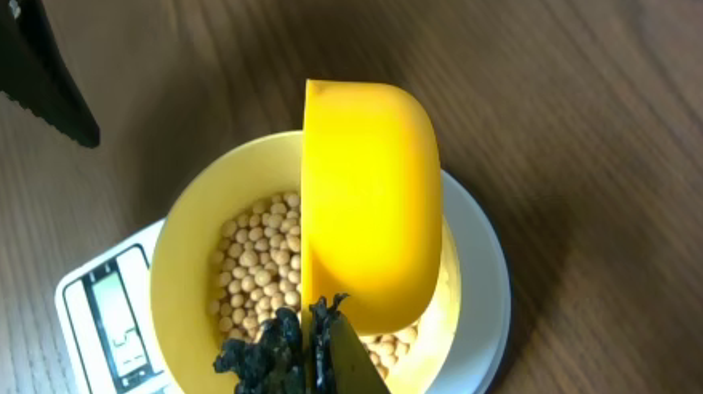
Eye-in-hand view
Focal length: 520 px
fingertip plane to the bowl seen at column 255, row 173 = 132mm
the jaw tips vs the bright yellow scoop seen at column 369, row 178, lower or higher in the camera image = Lower
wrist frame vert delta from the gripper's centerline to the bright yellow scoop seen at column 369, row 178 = 22mm up
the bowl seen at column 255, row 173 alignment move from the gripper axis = 16mm to the left, 22mm down
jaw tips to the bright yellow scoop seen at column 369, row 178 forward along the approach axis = 33mm
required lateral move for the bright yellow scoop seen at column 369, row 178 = Right
